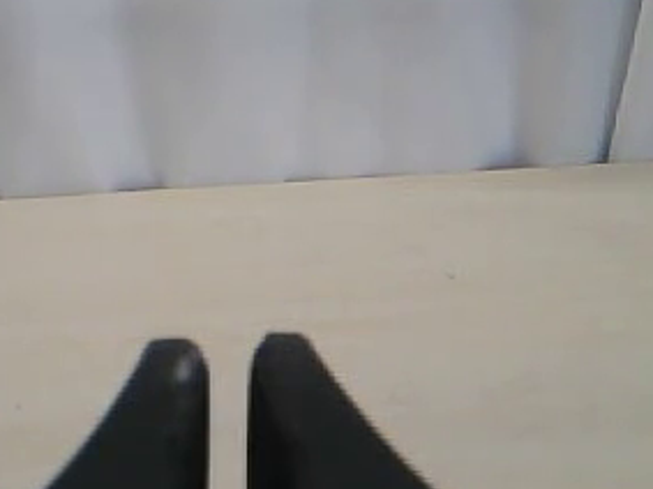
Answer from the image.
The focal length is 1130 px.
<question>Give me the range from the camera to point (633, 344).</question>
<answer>55.7 centimetres</answer>
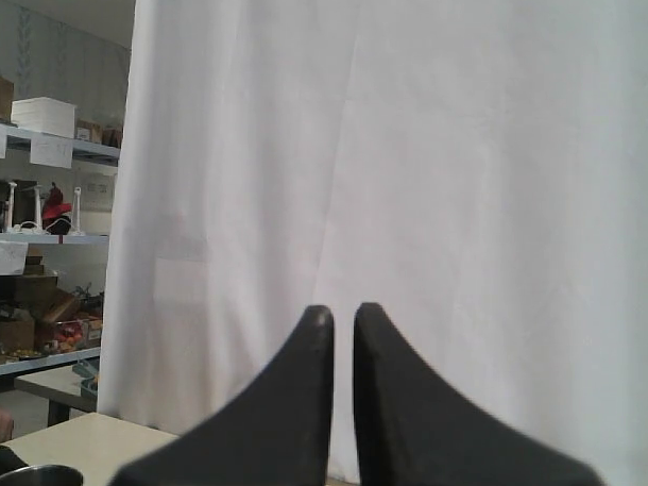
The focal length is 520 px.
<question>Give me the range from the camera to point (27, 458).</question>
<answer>80.2 centimetres</answer>
